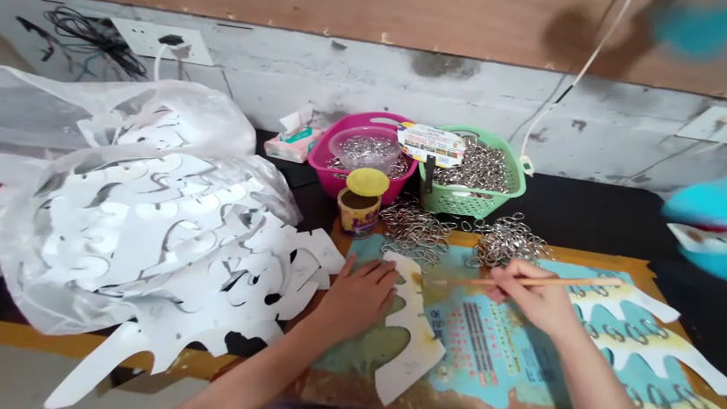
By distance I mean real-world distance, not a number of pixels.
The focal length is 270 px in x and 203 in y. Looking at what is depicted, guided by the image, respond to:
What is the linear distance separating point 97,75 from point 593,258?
1.213 meters

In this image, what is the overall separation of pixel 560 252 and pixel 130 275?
641mm

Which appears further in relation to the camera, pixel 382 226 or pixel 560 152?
pixel 560 152

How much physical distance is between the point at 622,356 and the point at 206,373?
0.541 metres

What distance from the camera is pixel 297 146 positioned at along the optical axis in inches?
24.29

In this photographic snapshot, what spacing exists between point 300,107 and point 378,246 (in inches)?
17.98

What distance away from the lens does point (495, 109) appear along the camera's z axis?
1.709 feet

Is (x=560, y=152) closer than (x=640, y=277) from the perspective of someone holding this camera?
No

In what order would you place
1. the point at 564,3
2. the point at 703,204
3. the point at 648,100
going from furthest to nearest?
the point at 703,204 → the point at 648,100 → the point at 564,3

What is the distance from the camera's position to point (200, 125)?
0.497 metres

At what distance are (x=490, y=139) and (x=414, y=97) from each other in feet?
0.715

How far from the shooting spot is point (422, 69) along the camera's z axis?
1.567 feet

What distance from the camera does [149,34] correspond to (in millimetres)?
552

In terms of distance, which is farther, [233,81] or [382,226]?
[233,81]

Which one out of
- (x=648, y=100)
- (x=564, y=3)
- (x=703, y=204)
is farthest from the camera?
(x=703, y=204)

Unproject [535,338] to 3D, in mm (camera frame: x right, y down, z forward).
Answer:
(246, 251, 398)

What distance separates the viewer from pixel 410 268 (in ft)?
1.528

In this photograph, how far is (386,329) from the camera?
0.405 m

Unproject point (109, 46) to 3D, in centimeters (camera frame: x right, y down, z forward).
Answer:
(-51.1, -42.7, 58.0)

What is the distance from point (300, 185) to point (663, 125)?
776mm

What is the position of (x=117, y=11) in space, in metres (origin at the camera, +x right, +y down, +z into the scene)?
(-0.456, -0.477, 0.518)

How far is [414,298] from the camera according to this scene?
0.432 meters

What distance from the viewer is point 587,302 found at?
1.415 ft
